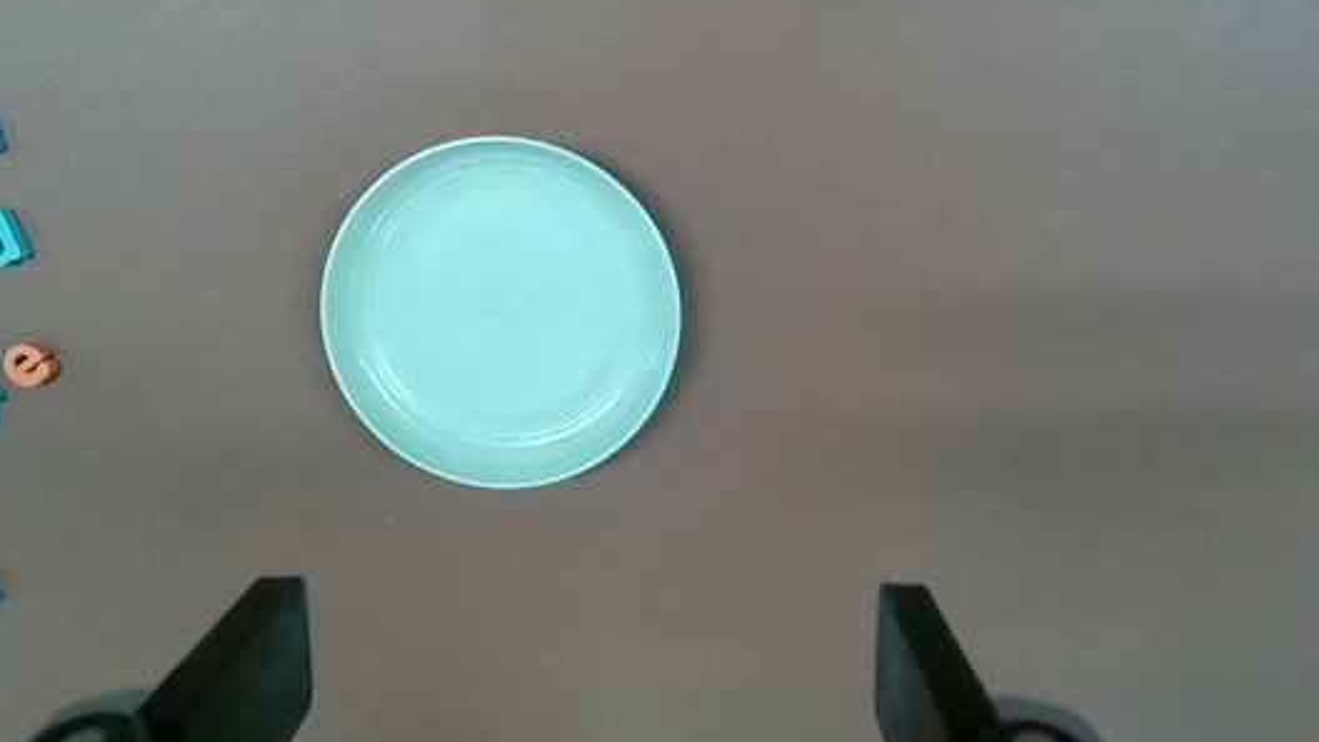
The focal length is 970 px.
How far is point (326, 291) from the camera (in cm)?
53.0
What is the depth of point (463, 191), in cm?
53.9
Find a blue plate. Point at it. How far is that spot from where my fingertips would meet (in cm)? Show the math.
Where the fingertips would meet: pixel (602, 605), depth ≈ 16.4 cm
Blue plate: pixel (500, 298), depth ≈ 55.1 cm
Ahead = object depth − fingertip depth = 55.1 − 16.4 = 38.7 cm
Right of the fingertips ≈ -8.3 cm
Down from the fingertips ≈ -3.4 cm
Straight-line distance = √(ahead² + right² + down²) = √(38.7² + (-8.3)² + (-3.4)²) = 39.7 cm
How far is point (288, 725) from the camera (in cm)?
14.2
